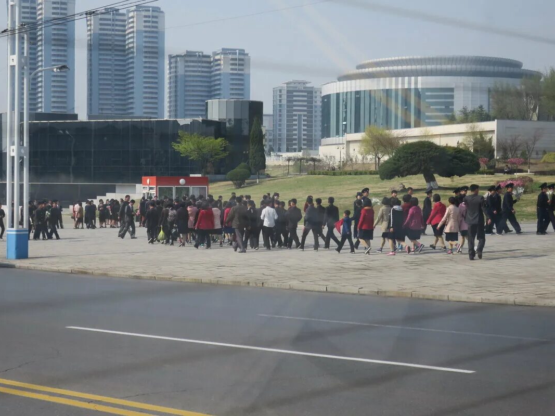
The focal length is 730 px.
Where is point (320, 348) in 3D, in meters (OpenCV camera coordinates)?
(0.49, 1.63, 8.45)

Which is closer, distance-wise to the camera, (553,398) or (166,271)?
(553,398)

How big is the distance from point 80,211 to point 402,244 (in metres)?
21.9

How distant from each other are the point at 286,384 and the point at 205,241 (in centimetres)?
2059

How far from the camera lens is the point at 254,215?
76.1 ft

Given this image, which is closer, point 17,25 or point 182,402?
point 182,402

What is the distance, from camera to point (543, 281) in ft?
48.7

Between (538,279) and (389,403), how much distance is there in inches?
398

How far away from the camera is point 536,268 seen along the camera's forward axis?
1694 cm

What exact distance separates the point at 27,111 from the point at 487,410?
18335 millimetres

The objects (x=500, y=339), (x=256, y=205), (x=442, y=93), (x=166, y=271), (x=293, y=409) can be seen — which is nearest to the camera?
(x=293, y=409)

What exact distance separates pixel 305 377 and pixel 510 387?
1867 millimetres

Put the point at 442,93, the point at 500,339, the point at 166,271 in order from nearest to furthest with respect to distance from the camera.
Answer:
the point at 500,339
the point at 442,93
the point at 166,271

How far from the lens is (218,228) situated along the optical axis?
81.0 feet

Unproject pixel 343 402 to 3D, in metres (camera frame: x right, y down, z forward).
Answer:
(0.54, 1.61, 6.08)

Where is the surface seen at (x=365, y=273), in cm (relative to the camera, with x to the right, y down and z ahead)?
(202, 149, 1667)

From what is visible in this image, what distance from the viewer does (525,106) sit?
18.3m

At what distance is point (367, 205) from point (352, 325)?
11219 millimetres

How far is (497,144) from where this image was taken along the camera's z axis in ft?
228

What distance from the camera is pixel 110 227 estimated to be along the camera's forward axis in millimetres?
40771

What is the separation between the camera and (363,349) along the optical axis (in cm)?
840

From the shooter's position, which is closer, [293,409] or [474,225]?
[293,409]

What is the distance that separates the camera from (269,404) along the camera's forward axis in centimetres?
604
